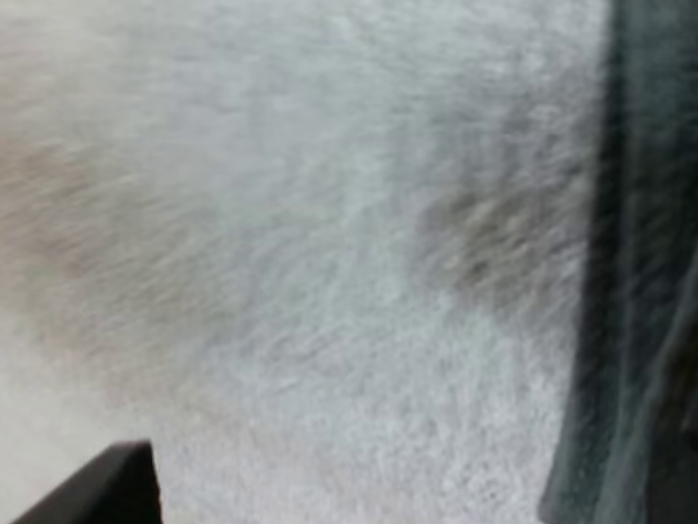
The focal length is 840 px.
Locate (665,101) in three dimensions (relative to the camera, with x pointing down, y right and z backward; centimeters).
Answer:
(-2.8, 5.5, -14.8)

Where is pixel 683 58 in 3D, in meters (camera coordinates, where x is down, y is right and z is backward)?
(-0.034, 0.056, -0.144)

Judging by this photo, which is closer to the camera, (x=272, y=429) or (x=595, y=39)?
(x=595, y=39)

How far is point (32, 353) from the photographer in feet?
1.024

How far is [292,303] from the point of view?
0.727ft

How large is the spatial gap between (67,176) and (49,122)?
1.7 cm

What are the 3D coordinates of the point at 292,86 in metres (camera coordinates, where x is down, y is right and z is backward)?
(-0.041, -0.013, -0.201)

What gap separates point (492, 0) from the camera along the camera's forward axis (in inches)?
6.42

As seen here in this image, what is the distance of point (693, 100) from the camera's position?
0.145m

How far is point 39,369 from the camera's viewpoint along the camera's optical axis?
0.312 metres

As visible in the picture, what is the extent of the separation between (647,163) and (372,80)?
0.206ft

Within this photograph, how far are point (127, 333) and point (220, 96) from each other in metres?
0.094

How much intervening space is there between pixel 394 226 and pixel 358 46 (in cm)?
4.0

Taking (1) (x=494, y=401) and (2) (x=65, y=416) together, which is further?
(2) (x=65, y=416)

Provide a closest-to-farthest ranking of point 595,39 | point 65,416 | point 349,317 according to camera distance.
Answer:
point 595,39
point 349,317
point 65,416

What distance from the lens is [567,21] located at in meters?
0.155

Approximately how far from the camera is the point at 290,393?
231mm

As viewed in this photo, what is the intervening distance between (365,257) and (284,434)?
66mm

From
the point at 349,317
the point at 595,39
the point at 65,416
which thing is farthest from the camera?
the point at 65,416

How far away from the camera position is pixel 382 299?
202mm

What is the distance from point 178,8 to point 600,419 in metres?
0.142

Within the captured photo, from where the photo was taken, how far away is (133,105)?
0.238 meters

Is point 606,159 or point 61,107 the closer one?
point 606,159
